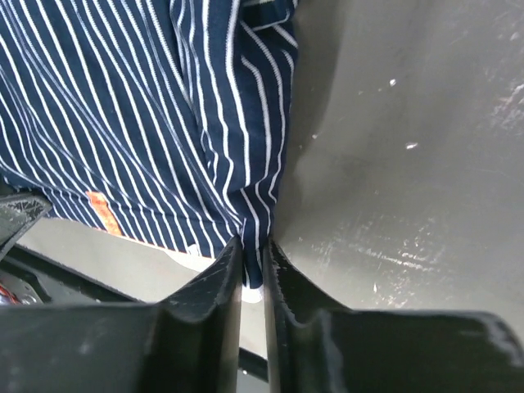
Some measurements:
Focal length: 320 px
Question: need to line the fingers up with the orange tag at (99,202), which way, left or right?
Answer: Left, no doubt.

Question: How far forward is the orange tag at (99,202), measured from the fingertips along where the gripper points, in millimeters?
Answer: It's 22 mm.

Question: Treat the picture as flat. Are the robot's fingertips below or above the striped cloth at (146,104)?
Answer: The robot's fingertips appear below the striped cloth at (146,104) in the picture.

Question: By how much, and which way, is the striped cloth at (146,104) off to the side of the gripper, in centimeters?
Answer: 3.8 cm to the left.

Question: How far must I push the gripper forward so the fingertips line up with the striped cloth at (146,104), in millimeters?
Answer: 19 mm forward.

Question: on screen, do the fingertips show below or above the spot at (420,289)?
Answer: In the photo, the fingertips are above the spot at (420,289).

